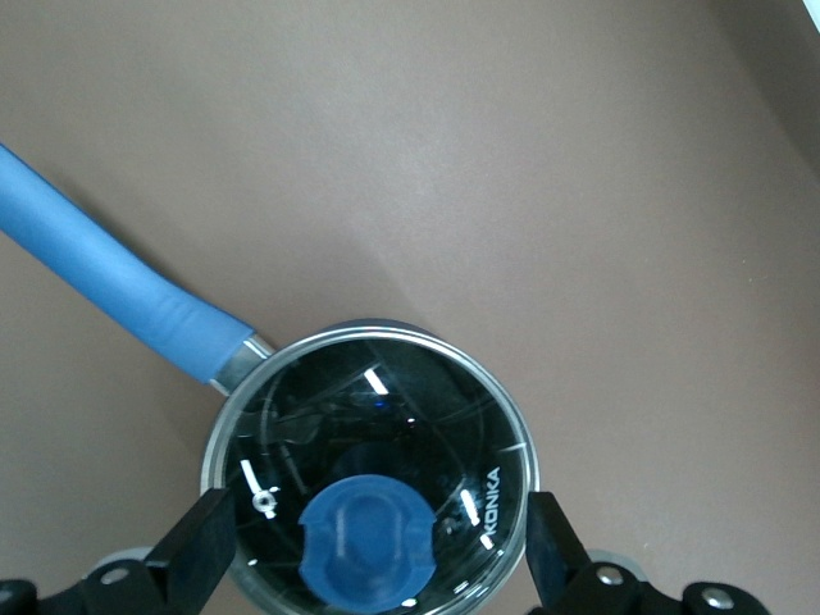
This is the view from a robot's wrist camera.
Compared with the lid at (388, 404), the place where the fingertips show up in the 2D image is lower.
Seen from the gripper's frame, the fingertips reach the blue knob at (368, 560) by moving 0.9 cm left, 4.6 cm down and 4.1 cm forward.
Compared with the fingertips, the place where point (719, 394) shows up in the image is higher.
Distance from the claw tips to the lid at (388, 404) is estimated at 12.0 cm.
